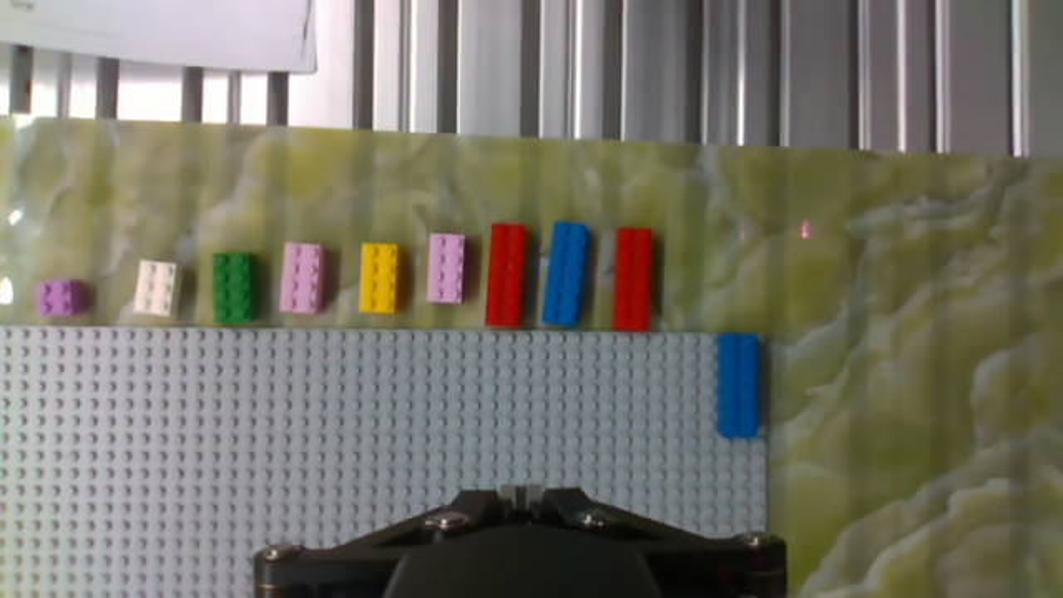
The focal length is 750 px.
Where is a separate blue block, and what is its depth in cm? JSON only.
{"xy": [570, 233], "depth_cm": 34.9}
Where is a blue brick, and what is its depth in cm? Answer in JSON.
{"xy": [736, 346], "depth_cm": 34.9}
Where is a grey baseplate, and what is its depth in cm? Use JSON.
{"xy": [205, 446], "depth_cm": 34.6}
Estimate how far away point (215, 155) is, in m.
0.353
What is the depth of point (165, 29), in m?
0.355
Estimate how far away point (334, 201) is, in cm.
35.5
